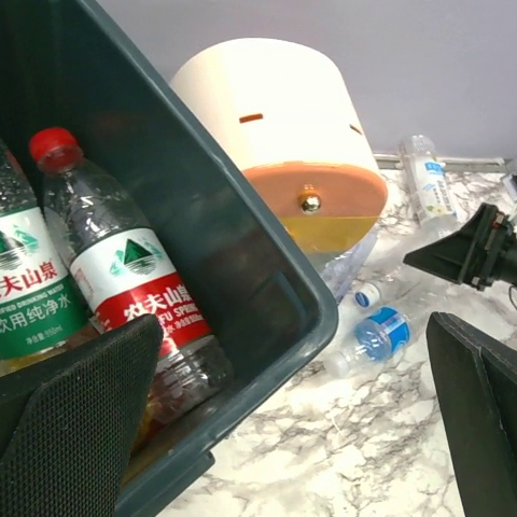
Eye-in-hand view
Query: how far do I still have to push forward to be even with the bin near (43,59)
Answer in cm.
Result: 23.6 centimeters.
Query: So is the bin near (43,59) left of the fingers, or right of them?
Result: Left.
